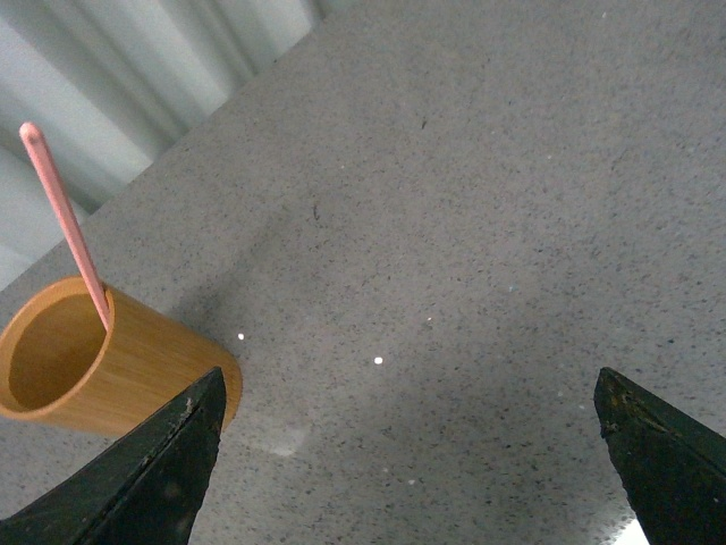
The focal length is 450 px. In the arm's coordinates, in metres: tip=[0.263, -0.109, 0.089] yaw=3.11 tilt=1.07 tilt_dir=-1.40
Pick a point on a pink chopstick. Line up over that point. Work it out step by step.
Pink chopstick: pixel (31, 135)
Where the gripper would land: (492, 474)
Error right in the picture ≈ -0.148 m
Error up in the picture ≈ 0.108 m
Picture right, in the arm's axes = (cos(yaw), sin(yaw)) = (cos(3.11), sin(3.11)) = (-1.000, 0.032)
Picture up, in the arm's axes = (-sin(yaw), cos(yaw)) = (-0.032, -1.000)
Move = error right · picture right + error up · picture up = -0.148 · (-1.000, 0.032) + 0.108 · (-0.032, -1.000) = (0.145, -0.113) m
Goal = tip + move = (0.263, -0.109) + (0.145, -0.113) = (0.408, -0.222) m
Length of the move = √(0.145² + (-0.113)²) = 0.184 m
Lined up to begin with (within 0.02 m)? 0.184 ≥ 0.02, so no
